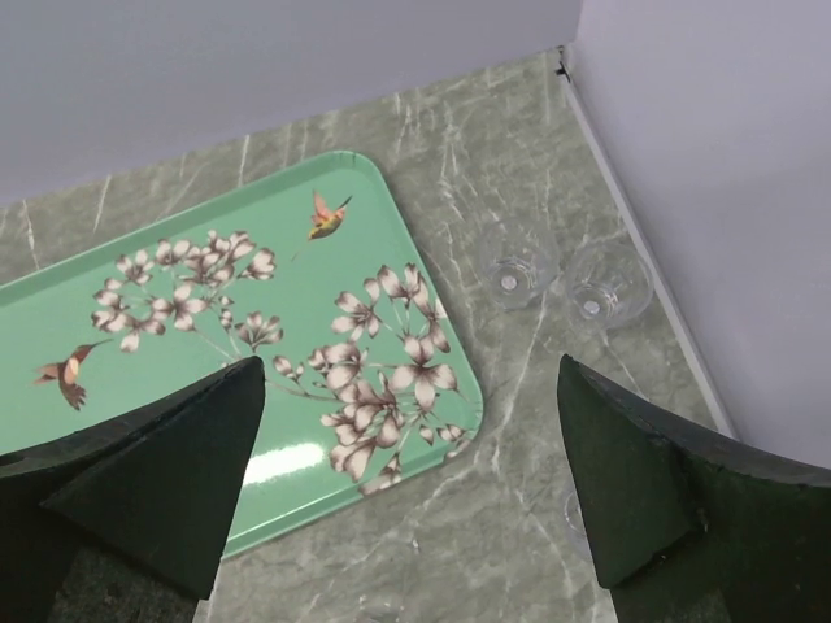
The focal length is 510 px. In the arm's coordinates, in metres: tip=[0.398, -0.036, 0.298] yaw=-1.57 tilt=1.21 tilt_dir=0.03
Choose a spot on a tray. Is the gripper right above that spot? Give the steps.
Tray: at (286, 203)
Going straight down, the gripper lands at: (451, 444)
Offset right in the image ≈ -0.158 m
Offset up in the image ≈ 0.227 m
Image right, in the arm's axes = (cos(yaw), sin(yaw)) = (cos(-1.57), sin(-1.57)) = (0.001, -1.000)
Image up, in the arm's axes = (-sin(yaw), cos(yaw)) = (1.000, 0.001)
Move = offset right * image right + offset up * image up = -0.158 * (0.001, -1.000) + 0.227 * (1.000, 0.001) = (0.227, 0.158) m
Target = tip + move = (0.398, -0.036) + (0.227, 0.158) = (0.625, 0.122) m
Length of the move = sqrt(0.227^2 + 0.158^2) = 0.277 m
Lined up (within 0.02 m)? 0.277 >= 0.02, so no
